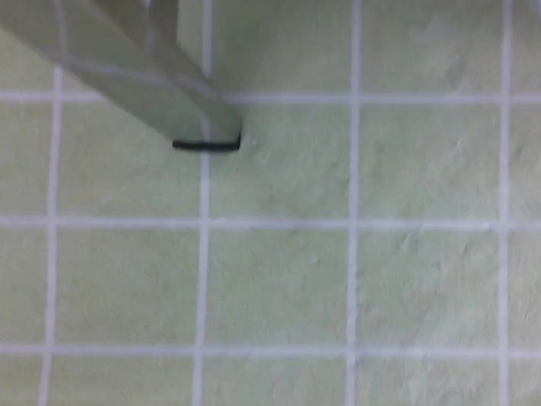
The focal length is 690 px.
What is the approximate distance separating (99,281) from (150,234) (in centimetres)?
2.2

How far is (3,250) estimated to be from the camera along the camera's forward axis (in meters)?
0.235

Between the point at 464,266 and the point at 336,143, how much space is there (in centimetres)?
5.7

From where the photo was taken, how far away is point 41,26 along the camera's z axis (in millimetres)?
122

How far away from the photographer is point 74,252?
0.762 ft

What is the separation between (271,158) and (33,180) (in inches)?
3.06

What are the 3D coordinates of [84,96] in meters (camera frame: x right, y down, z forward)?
(-0.060, -0.035, 0.237)

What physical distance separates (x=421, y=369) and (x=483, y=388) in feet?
0.066

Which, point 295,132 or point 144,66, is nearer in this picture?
point 144,66

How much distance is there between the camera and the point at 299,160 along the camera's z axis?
0.738 ft

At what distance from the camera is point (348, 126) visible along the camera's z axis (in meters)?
0.224

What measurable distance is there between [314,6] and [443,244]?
3.48 inches

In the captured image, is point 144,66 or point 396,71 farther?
point 396,71

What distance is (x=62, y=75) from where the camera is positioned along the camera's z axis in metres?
0.239

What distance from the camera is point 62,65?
144mm

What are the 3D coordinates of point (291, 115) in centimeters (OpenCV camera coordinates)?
(0.7, -2.9, 22.6)

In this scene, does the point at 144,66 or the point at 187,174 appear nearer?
the point at 144,66

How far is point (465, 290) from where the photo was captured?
0.213m

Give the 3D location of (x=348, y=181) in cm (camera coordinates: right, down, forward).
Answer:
(2.5, -0.7, 22.2)

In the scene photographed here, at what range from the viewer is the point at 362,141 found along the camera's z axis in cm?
22.2

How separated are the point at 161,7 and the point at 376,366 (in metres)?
0.125
